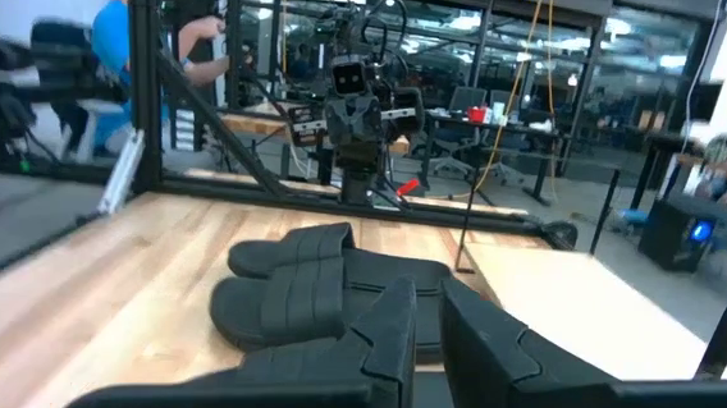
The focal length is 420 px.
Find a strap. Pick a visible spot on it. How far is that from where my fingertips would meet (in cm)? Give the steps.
Where the fingertips would meet: at (435, 293), depth ≈ 10.9 cm
Strap: at (311, 243), depth ≈ 48.4 cm
Ahead = object depth - fingertip depth = 48.4 - 10.9 = 37.5 cm
Right of the fingertips ≈ -10.7 cm
Down from the fingertips ≈ 0.7 cm
Straight-line distance = √(ahead² + right² + down²) = √(37.5² + (-10.7)² + 0.7²) = 39.0 cm
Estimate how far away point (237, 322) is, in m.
0.370
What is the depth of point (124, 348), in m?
0.348
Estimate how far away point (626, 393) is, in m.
0.036
